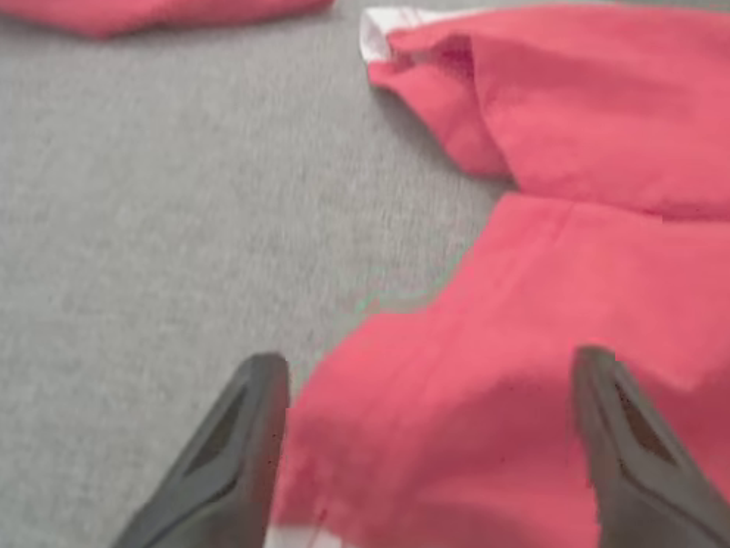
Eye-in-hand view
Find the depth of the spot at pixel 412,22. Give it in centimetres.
Around 26.0 cm.

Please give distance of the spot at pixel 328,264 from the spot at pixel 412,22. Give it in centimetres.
Around 11.6 cm.

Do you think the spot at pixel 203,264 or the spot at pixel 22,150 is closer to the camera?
The spot at pixel 203,264.

